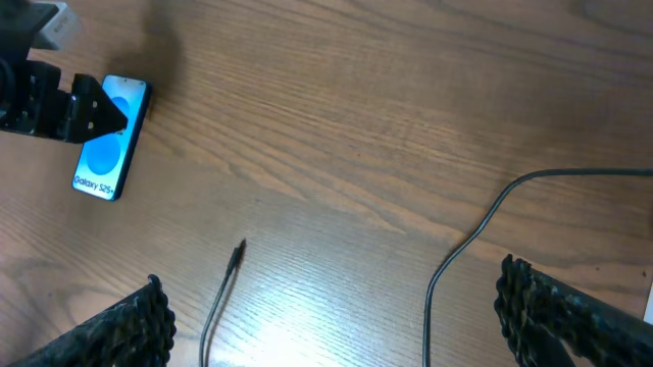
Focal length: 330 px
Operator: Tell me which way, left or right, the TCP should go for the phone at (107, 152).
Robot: Hmm, left.
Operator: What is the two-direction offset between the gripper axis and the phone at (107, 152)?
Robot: Go 27.2 cm to the left and 6.6 cm down.
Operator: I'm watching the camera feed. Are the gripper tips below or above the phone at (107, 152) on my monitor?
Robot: The gripper tips appear below the phone at (107, 152) in the shot.
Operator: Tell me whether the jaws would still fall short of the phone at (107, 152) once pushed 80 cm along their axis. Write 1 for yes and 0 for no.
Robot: 0
